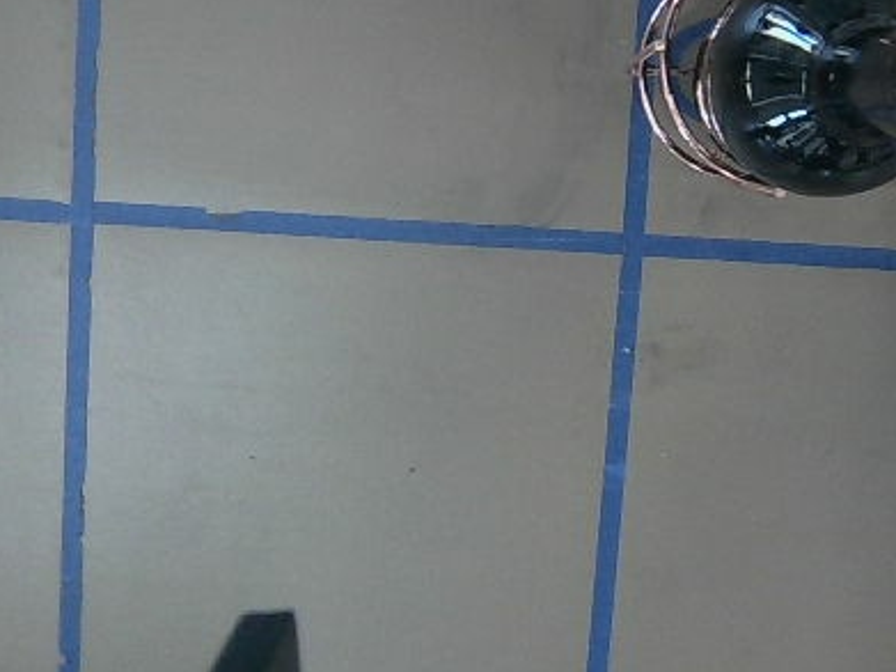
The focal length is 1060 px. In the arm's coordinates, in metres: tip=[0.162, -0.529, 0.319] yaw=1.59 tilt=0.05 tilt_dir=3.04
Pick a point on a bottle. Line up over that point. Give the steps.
Bottle: at (835, 72)
Going straight down, the gripper lands at: (561, 339)
Error right in the picture ≈ 0.067 m
Error up in the picture ≈ 0.097 m
Picture right, in the arm's axes = (cos(yaw), sin(yaw)) = (cos(1.59), sin(1.59)) = (-0.019, 1.000)
Picture up, in the arm's axes = (-sin(yaw), cos(yaw)) = (-1.000, -0.019)
Move = error right × picture right + error up × picture up = 0.067 × (-0.019, 1.000) + 0.097 × (-1.000, -0.019) = (-0.098, 0.065) m
Goal = tip + move = (0.162, -0.529) + (-0.098, 0.065) = (0.064, -0.464) m
Length of the move = √((-0.098)² + 0.065²) = 0.118 m
Lined up to begin with (within 0.02 m)? 0.118 ≥ 0.02, so no
